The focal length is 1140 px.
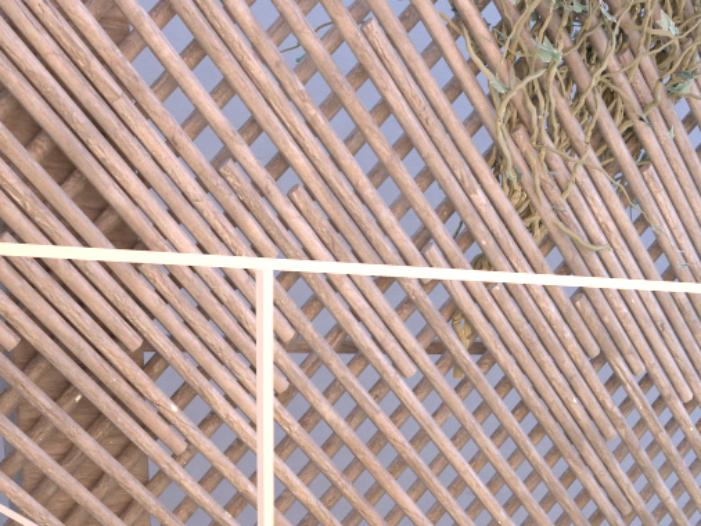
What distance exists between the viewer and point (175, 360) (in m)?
2.31

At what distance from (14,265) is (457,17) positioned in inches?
41.2

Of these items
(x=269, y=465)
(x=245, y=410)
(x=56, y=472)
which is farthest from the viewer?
(x=245, y=410)

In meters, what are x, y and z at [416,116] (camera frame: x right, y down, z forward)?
(0.14, -0.27, 2.58)

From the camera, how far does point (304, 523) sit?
252 centimetres

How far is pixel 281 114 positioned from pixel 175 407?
0.57 metres

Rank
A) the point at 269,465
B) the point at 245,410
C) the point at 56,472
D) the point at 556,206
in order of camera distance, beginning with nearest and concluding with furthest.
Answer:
1. the point at 269,465
2. the point at 56,472
3. the point at 245,410
4. the point at 556,206

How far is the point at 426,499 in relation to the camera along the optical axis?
13.8ft

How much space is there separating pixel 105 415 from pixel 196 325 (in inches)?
9.6

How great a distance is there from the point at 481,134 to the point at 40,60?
221 cm

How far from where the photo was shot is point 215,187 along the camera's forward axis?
235cm

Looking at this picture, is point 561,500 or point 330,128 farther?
point 561,500

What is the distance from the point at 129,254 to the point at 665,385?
7.43 ft

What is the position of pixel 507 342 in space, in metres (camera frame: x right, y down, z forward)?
(0.35, 0.17, 2.69)

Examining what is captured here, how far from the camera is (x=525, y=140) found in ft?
8.80

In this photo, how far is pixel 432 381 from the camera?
2.60 m

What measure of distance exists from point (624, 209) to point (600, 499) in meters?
0.67

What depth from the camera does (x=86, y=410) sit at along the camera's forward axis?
2323mm

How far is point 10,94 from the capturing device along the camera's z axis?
2240mm

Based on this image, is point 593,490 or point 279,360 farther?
point 593,490

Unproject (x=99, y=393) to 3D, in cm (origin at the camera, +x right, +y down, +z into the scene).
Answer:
(-47, 24, 224)

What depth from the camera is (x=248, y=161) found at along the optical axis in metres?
2.38
